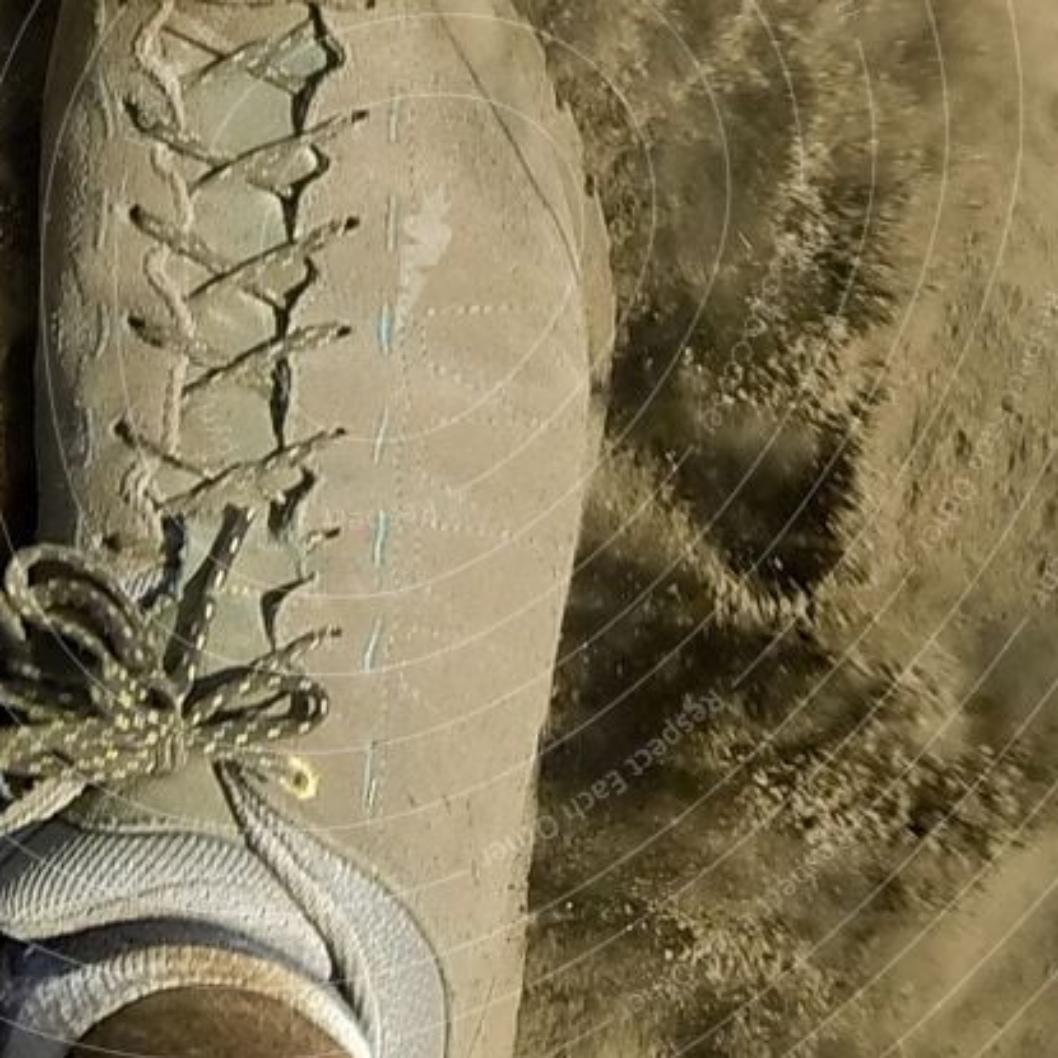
### Quick check: how far is the laced shoelace at (77,613) from the hiking shoe at (281,498)?
4.3 centimetres

